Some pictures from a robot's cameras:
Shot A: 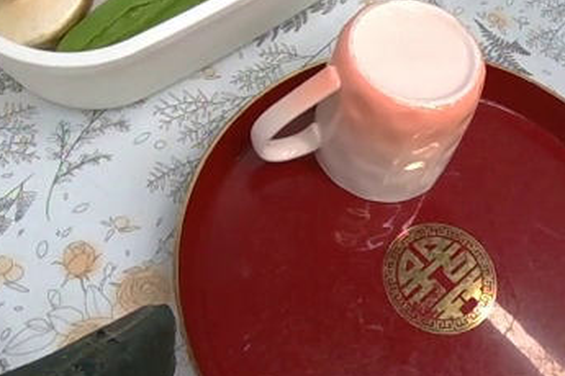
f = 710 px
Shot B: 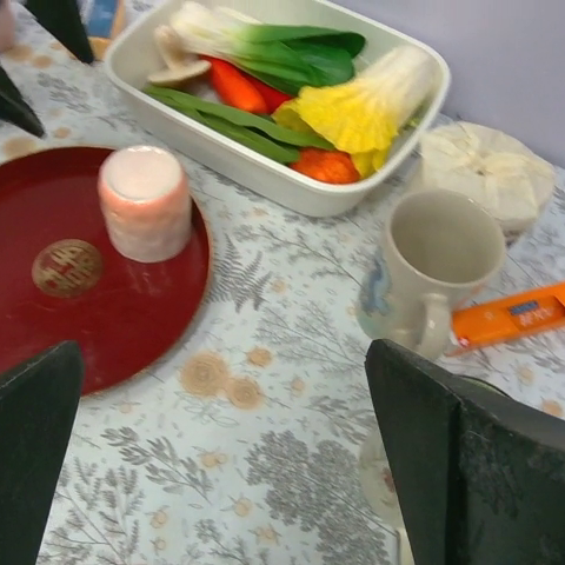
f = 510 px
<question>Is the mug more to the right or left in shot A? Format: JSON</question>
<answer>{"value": "right"}</answer>
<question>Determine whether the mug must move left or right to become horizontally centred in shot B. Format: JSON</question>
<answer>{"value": "right"}</answer>
